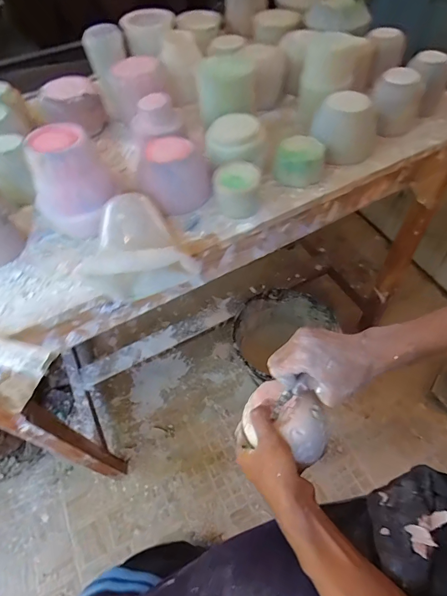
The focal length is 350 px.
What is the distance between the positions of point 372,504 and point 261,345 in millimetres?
817

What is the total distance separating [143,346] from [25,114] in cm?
64.9

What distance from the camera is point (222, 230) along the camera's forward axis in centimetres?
50.0

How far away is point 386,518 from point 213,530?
26.79 inches

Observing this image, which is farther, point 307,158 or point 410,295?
point 410,295

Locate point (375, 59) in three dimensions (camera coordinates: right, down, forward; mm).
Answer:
(284, -440, 657)

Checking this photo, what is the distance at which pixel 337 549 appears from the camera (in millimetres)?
315

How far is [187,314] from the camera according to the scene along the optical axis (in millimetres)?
1336

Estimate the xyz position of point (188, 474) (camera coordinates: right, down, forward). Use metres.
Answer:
(-0.099, 0.509, 0.988)

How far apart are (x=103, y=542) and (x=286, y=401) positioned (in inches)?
32.68

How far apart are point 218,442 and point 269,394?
68.3 centimetres

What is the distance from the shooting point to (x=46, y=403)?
1.167 m

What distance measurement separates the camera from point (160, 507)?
3.104 feet

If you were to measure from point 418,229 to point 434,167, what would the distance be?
0.187 meters

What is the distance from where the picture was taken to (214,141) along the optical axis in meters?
0.528

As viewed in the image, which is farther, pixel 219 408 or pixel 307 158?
pixel 219 408

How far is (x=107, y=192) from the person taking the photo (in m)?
0.497

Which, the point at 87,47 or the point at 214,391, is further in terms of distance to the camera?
the point at 214,391

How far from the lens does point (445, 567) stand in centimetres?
32.3

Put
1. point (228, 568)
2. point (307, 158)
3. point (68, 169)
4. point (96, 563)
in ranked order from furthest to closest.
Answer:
point (96, 563)
point (307, 158)
point (68, 169)
point (228, 568)

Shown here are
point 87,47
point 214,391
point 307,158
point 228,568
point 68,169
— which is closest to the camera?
point 228,568

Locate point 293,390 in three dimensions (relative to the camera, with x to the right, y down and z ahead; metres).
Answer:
(0.083, 0.110, 0.402)

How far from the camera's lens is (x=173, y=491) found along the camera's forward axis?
96.6 cm
